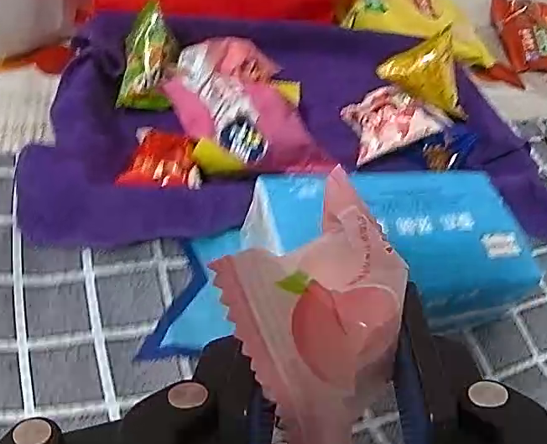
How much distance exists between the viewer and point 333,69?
1.489 feet

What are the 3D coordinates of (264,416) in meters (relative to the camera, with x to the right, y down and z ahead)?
(-0.002, 0.034, 0.085)

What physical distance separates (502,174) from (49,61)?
0.385 m

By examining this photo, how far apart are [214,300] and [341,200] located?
154 millimetres

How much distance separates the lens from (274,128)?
0.297 metres

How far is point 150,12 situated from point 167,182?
142 millimetres

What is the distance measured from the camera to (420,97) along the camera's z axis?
1.356 ft

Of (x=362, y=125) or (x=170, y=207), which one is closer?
(x=170, y=207)

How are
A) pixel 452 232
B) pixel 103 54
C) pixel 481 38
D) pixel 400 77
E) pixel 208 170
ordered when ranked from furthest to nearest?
1. pixel 481 38
2. pixel 400 77
3. pixel 103 54
4. pixel 208 170
5. pixel 452 232

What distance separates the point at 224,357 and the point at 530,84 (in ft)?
1.922

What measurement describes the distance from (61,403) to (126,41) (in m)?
0.285

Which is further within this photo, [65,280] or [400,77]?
[400,77]

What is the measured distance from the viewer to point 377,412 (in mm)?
258

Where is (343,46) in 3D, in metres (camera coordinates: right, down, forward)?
(0.064, -0.163, 0.459)

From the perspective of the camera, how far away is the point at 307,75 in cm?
44.4

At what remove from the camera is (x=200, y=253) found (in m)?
0.304

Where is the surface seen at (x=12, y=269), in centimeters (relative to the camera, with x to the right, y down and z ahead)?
(-14.9, 3.0, 26.7)

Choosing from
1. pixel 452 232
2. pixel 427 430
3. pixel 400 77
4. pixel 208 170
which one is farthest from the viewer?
pixel 400 77

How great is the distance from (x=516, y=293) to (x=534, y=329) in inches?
2.22

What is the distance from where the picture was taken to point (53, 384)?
23.5 cm

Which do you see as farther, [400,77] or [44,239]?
[400,77]

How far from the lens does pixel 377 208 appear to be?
274 mm

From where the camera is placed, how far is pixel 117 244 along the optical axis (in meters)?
0.287
